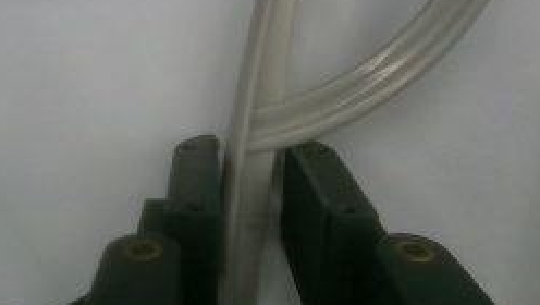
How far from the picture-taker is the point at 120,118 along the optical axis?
0.354 feet

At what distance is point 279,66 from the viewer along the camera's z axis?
8.6 centimetres

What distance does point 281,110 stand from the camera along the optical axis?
83 millimetres

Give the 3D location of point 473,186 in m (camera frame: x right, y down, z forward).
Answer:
(0.046, 0.008, 0.116)

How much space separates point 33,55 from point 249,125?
6.0 centimetres

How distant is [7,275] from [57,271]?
0.038 feet

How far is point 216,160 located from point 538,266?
81mm

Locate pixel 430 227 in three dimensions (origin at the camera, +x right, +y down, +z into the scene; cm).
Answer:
(3.6, 1.7, 11.4)

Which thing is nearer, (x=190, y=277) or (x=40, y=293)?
(x=190, y=277)

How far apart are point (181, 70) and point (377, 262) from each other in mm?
66

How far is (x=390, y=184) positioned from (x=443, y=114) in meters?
0.021

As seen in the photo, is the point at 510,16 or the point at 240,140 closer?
the point at 240,140

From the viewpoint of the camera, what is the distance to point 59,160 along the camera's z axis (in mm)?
105

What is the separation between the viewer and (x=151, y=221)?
0.077 m

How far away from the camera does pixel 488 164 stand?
11.7 centimetres

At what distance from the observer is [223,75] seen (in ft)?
0.366

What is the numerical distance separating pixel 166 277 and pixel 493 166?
0.287ft

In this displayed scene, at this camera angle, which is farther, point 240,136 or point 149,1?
point 149,1

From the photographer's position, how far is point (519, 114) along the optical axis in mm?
119

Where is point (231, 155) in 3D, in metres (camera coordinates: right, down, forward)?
(-0.007, 0.001, 0.085)

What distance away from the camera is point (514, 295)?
115mm
